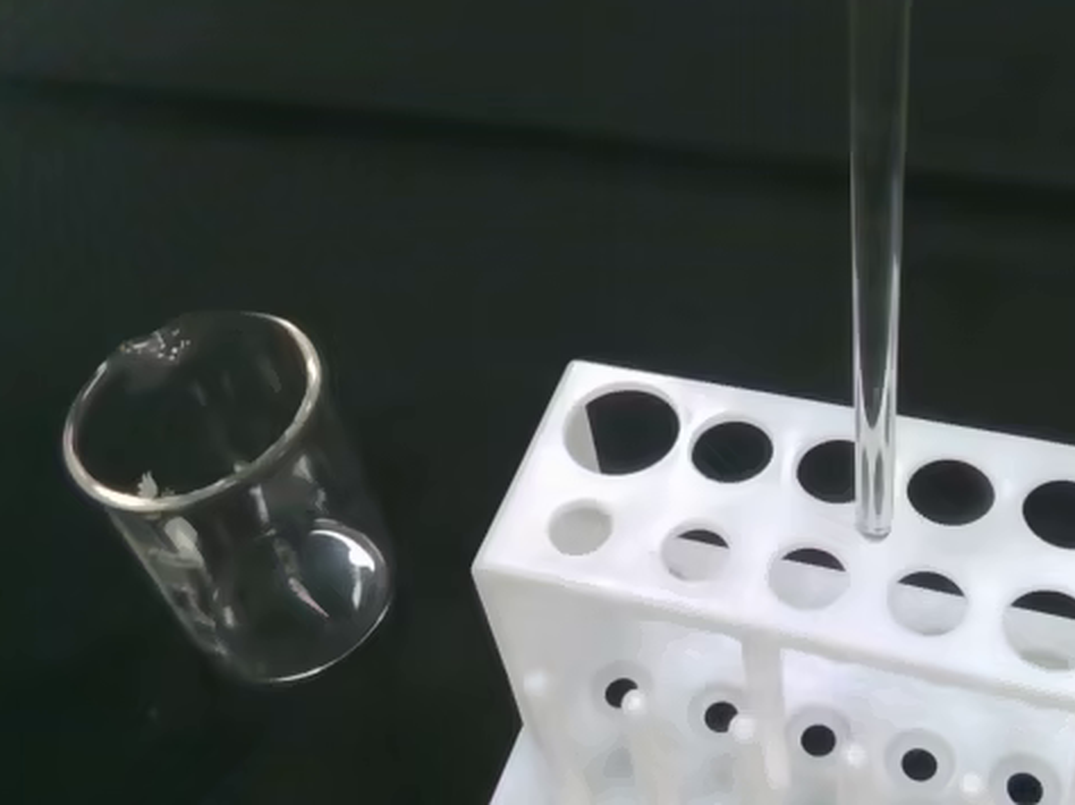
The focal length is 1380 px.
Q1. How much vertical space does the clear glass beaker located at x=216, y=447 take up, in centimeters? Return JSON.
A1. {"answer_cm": 10}

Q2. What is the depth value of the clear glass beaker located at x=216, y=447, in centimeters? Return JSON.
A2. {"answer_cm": 42}

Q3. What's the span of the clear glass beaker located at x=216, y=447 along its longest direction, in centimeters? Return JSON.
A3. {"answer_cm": 11}

